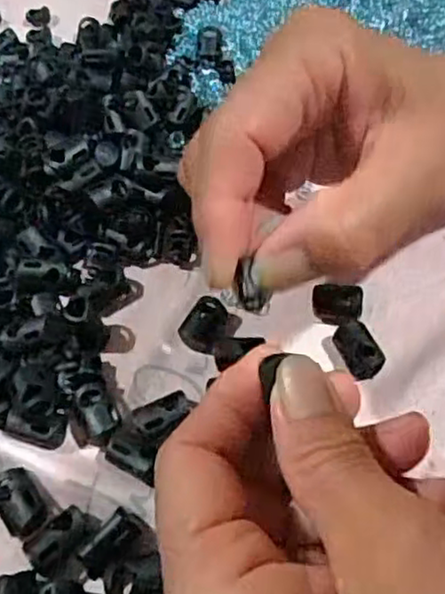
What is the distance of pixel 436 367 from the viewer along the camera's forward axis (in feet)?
0.814

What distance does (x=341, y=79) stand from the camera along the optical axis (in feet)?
0.609

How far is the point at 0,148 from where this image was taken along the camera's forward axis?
298mm

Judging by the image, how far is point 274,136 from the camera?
0.185 m

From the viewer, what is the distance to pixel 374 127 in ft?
0.648

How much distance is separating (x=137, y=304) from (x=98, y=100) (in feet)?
0.322

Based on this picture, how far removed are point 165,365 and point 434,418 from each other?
10.1 centimetres

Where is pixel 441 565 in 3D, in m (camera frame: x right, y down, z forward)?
(0.043, 0.052, 0.138)

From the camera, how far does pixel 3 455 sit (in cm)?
24.5

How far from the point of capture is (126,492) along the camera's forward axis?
9.29 inches

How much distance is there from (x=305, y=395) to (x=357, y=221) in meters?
0.050

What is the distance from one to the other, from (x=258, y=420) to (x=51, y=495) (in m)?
0.087

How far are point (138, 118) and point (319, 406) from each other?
170 mm

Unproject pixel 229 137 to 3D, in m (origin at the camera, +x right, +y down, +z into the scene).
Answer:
(0.002, -0.045, 0.181)

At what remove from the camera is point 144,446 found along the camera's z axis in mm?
238

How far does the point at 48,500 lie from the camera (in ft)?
0.781

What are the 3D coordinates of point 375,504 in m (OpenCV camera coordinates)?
(0.034, 0.045, 0.153)
